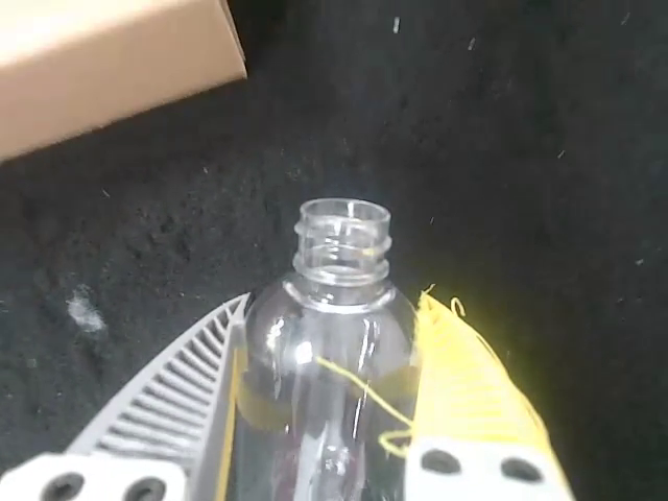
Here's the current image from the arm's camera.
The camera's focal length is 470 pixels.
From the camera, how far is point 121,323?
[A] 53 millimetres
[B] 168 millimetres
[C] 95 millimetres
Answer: [B] 168 millimetres
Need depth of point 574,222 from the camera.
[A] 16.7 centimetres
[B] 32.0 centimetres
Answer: [A] 16.7 centimetres
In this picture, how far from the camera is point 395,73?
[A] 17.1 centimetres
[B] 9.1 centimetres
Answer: [A] 17.1 centimetres
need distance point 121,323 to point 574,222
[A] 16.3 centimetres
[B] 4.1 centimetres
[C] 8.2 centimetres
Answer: [A] 16.3 centimetres
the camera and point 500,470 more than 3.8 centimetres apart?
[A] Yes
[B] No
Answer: [A] Yes
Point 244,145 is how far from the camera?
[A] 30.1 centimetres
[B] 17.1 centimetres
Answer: [B] 17.1 centimetres
